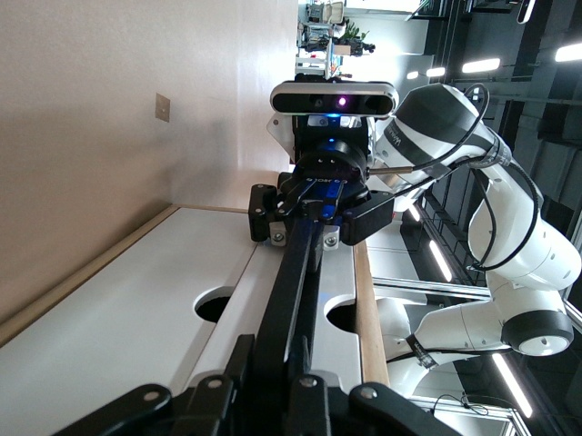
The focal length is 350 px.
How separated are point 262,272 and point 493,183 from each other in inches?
15.63

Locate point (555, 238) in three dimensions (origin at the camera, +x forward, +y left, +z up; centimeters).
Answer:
(52.9, -39.6, -2.5)

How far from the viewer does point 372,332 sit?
0.199 metres

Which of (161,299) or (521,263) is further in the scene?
(521,263)

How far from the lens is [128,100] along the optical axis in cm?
29.2

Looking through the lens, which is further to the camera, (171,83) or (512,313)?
(512,313)

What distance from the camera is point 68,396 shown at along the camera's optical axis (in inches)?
6.18

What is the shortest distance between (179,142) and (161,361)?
0.277 m

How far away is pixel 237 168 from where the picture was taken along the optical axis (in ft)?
2.141

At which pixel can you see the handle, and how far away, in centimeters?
[305,264], 21.0 centimeters

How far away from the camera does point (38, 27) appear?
200 mm

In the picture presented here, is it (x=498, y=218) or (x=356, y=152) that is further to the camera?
(x=498, y=218)

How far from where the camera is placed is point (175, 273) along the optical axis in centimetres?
25.7

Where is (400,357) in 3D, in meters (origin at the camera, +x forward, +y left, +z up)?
(0.750, -0.228, -0.290)

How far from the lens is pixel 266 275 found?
0.856 ft

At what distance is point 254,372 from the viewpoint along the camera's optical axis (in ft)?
0.437

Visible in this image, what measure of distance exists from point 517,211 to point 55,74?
0.545 metres

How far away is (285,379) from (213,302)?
120mm
